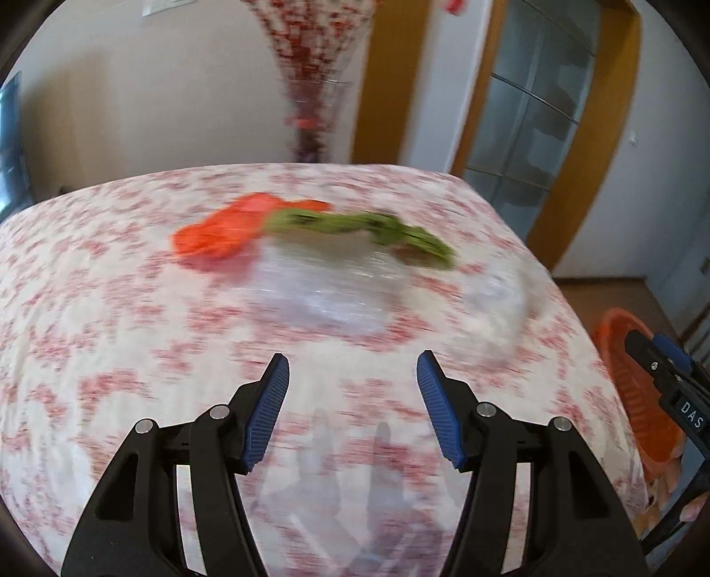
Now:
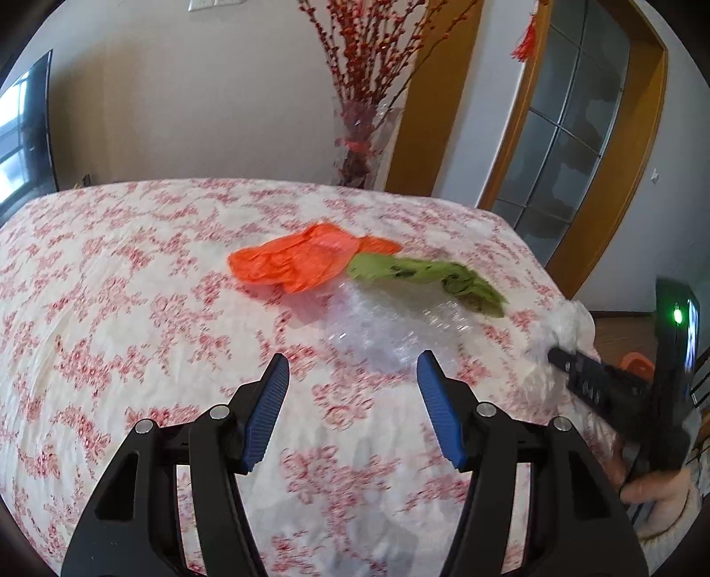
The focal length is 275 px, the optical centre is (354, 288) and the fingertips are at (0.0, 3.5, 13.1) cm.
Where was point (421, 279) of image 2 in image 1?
[333, 227]
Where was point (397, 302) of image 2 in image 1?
[311, 254]
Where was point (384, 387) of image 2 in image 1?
[310, 342]
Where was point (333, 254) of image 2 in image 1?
[255, 217]
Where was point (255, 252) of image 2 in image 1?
[194, 227]
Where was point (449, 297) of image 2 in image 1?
[378, 249]
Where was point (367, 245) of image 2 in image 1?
[291, 205]
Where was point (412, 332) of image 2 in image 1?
[326, 281]
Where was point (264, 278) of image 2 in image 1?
[198, 248]
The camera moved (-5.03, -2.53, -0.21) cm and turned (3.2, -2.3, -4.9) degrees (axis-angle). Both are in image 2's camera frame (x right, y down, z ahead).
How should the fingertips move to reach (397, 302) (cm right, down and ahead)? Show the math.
In image 1: (311, 254)
Lens distortion: small
Corrected for the turn = (311, 254) rotated by (-3.2, 2.3, 4.9) degrees = (325, 267)
Disparity in x = 325 − 397 = -72 px
Pixels from centre = 325 − 354 = -29 px
Depth = (focal length × move right − pixels from centre × move ahead) / disparity = (275 × (-5.03) − (-29) × (-0.21)) / (-72) = (-1383.25 − 6.09) / (-72) = -1389.34 / (-72) = 19.3 cm
Right of the camera = (x − centre x) × depth / focal length = (397 − 354) × 19.3 / 275 = 3.0 cm
Down from the camera = (y − centre y) × depth / focal length = (302 − 288) × 19.3 / 275 = 1.0 cm
From the fingertips = (right, down, depth) − fingertips = (3.0, 1.0, 19.3) − (0.0, 3.5, 13.1) = (3.0, -2.5, 6.2) cm
Would closing now pinch that exact spot? no
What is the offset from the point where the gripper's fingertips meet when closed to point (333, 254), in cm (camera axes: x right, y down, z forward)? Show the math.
In image 1: (255, 217)
Lens distortion: too large to triangulate
Depth by eye ≈ 21.4 cm
Right of the camera = (x − centre x) × depth / focal length = (333 − 354) × 21.4 / 275 = -1.6 cm
Down from the camera = (y − centre y) × depth / focal length = (254 − 288) × 21.4 / 275 = -2.6 cm
From the fingertips = (right, down, depth) − fingertips = (-1.6, -2.6, 21.4) − (0.0, 3.5, 13.1) = (-1.6, -6.1, 8.3) cm
Would closing now pinch that exact spot? no
